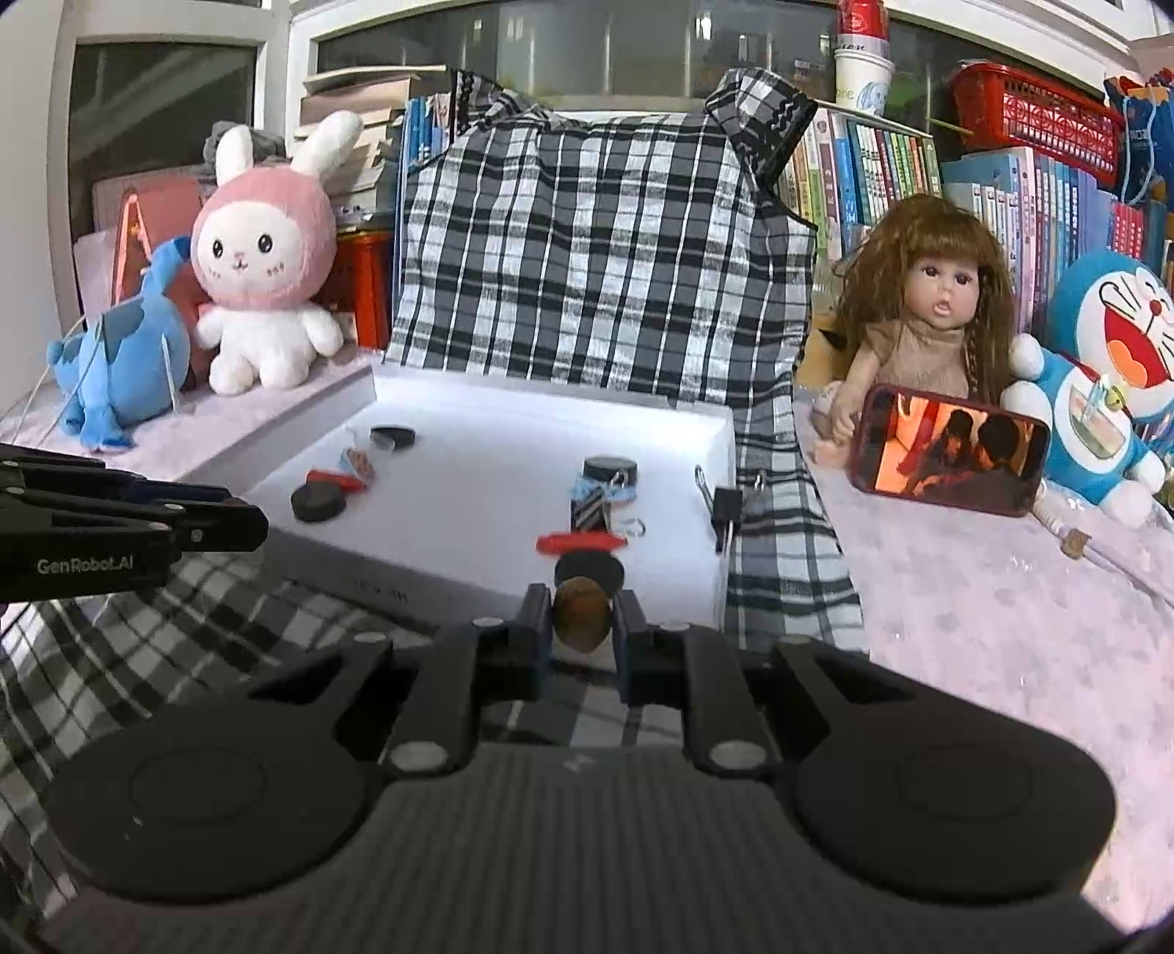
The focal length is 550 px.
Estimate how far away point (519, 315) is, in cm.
49.3
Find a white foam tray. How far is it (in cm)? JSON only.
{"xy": [438, 544], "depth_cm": 28.3}
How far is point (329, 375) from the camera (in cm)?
54.0
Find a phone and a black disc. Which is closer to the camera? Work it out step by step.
Phone: pixel (923, 445), depth ≈ 33.9 cm
Black disc: pixel (609, 568), depth ≈ 26.2 cm
Comparison: 26.2 < 33.9
Closer: black disc
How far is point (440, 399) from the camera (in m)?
0.44
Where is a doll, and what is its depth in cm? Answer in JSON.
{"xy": [927, 310], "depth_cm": 35.5}
